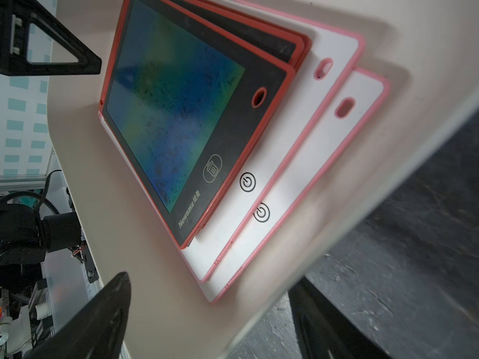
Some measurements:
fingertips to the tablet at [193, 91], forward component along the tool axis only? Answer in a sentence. The remaining forward travel before the fingers are even with the tablet at [193, 91] is 0.106 meters.
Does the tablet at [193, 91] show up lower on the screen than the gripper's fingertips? No.
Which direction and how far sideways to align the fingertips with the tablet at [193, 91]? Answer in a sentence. The side offset from the fingertips to the tablet at [193, 91] works out to 0.014 meters left.
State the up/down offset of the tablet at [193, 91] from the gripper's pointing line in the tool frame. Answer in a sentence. The gripper's vertical error to the tablet at [193, 91], expressed in its own frame, is 0.072 meters up.
